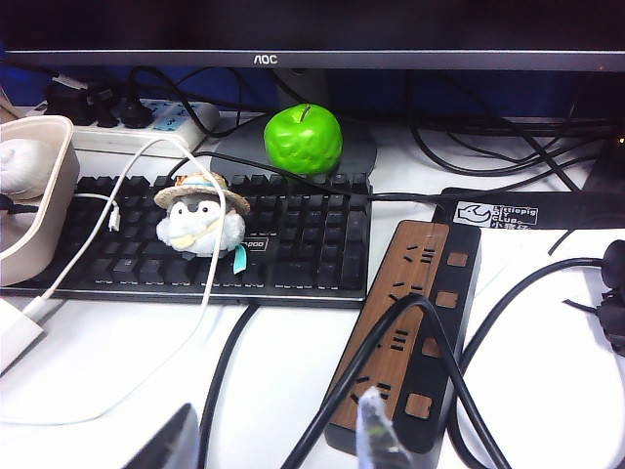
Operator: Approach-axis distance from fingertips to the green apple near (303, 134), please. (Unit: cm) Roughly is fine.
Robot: 36cm.
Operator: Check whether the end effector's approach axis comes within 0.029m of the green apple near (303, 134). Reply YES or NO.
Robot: NO.
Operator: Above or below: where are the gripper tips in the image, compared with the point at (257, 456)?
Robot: Above.
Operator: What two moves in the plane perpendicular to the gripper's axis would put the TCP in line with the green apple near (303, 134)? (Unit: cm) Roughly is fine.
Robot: 1cm to the left and 6cm down.
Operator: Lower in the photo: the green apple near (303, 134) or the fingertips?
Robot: The fingertips.
